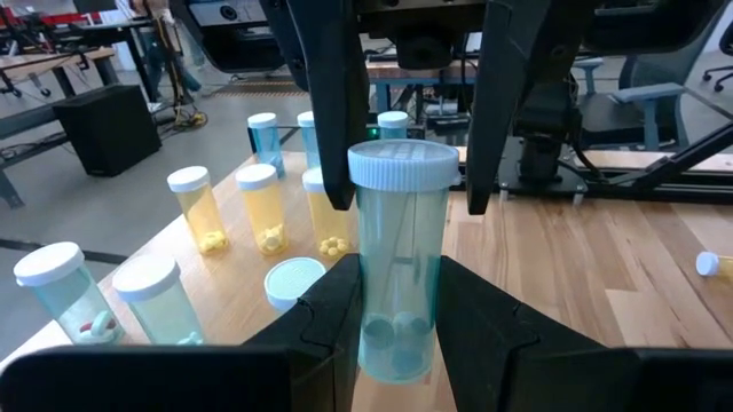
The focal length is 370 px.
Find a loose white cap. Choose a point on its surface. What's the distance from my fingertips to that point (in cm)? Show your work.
Where the fingertips would meet: pixel (403, 273), depth ≈ 11.0 cm
Loose white cap: pixel (292, 280), depth ≈ 15.5 cm
Forward = object depth - fingertip depth = 15.5 - 11.0 = 4.5 cm
Right of the fingertips ≈ -4.2 cm
Down from the fingertips ≈ 1.1 cm
Total distance = sqrt(forward^2 + right^2 + down^2) = sqrt(4.5^2 + (-4.2)^2 + 1.1^2) = 6.3 cm
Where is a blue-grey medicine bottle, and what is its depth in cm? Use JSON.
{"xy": [395, 263], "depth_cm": 9.2}
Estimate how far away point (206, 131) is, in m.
3.463
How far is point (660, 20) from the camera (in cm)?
11.1
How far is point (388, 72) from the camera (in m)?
1.514
